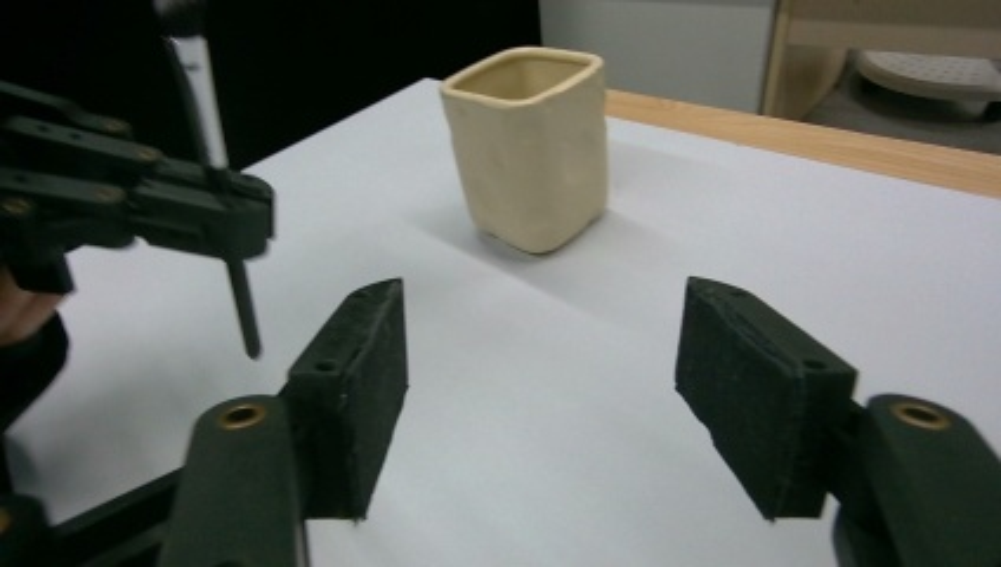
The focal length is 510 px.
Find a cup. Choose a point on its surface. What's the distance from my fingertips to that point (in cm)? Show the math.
Where the fingertips would meet: at (539, 322), depth ≈ 11.2 cm
Cup: at (530, 119), depth ≈ 27.5 cm
Ahead = object depth - fingertip depth = 27.5 - 11.2 = 16.3 cm
Right of the fingertips ≈ 0.8 cm
Down from the fingertips ≈ -9.7 cm
Total distance = √(ahead² + right² + down²) = √(16.3² + 0.8² + (-9.7)²) = 19.0 cm
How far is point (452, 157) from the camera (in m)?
0.477
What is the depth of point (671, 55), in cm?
145.6
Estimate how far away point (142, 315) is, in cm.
36.8
